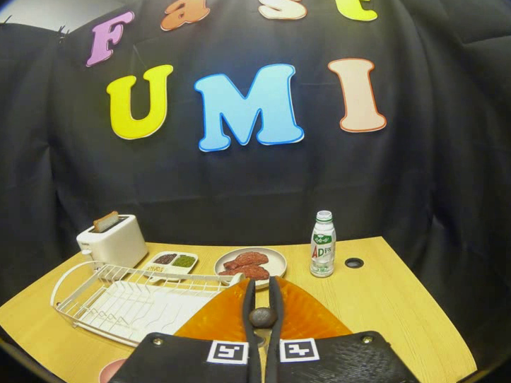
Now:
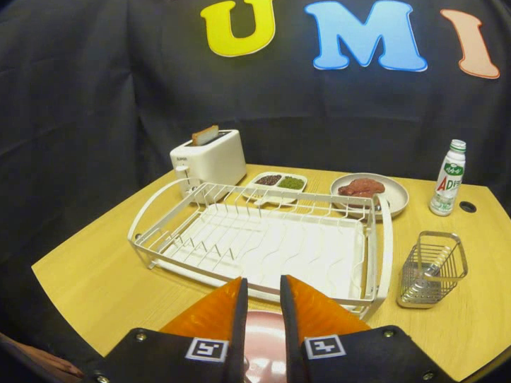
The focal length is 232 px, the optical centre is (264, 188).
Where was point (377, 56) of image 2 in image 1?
[256, 133]
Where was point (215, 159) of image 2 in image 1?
[114, 244]
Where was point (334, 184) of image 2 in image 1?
[219, 260]
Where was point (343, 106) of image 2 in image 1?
[225, 185]
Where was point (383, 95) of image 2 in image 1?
[262, 171]
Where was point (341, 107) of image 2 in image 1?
[224, 185]
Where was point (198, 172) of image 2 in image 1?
[100, 255]
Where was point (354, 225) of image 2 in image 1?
hidden
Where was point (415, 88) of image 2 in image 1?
[294, 159]
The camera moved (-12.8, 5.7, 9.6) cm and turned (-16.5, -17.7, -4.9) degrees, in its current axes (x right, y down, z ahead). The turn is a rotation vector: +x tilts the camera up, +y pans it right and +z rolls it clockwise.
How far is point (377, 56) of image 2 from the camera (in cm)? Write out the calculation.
In image 1: (256, 133)
Lens distortion: too large to triangulate
Estimated depth ≈ 52.5 cm
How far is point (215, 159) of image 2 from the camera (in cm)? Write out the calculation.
In image 1: (114, 244)
Lens distortion: too large to triangulate
Estimated depth ≈ 58.0 cm
